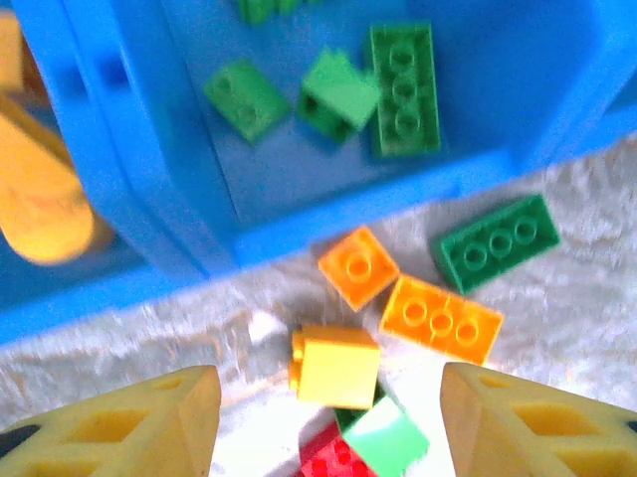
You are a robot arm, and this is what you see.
Reading the picture like a line of English text, which of the green brick at (510, 236) or the small orange brick at (359, 267) would you reach first?
(A) the small orange brick (B) the green brick
A
Does a push to the right in the image carry the small orange brick at (359, 267) away from or toward the green brick at (510, 236)?
(A) toward (B) away from
A
Should a rope on the blue bin at (133, 93) be pulled rightwards to centre it in the frame?
(A) no (B) yes
B
